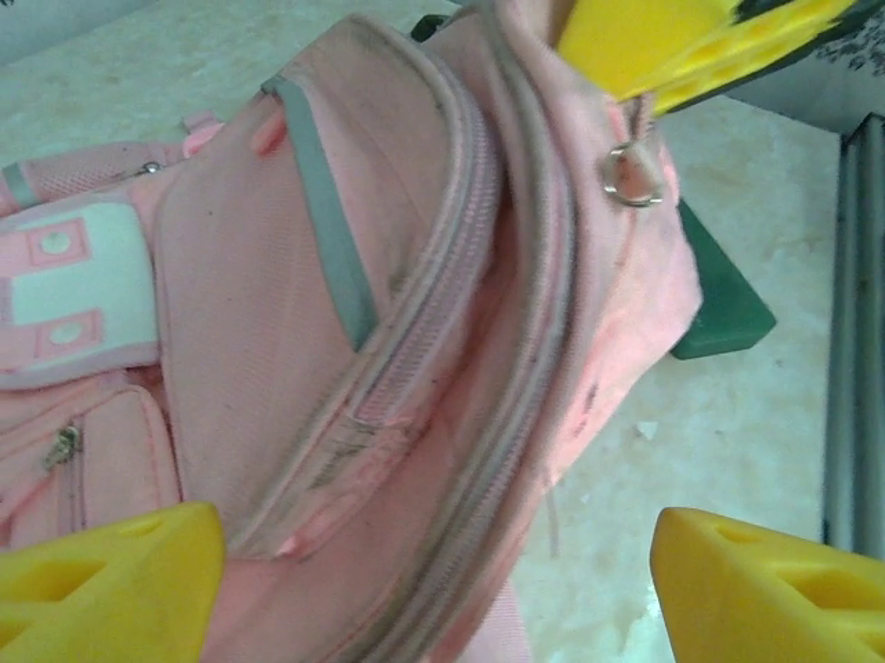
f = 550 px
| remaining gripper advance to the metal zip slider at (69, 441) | 9.7 cm |
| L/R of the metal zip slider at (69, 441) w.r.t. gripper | left |
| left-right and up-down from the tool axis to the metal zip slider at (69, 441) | left by 14.1 cm, down by 5.5 cm |
